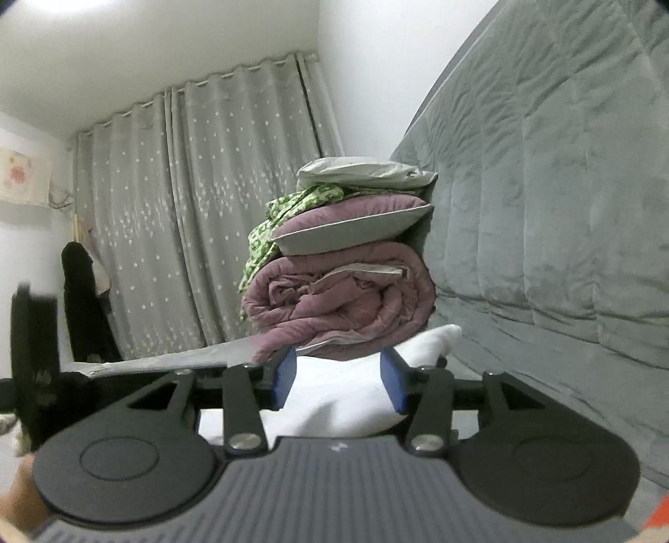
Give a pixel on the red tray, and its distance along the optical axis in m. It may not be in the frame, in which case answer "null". null
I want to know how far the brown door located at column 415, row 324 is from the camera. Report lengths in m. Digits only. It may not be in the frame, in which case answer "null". null
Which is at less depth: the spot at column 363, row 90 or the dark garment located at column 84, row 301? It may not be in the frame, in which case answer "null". spot at column 363, row 90
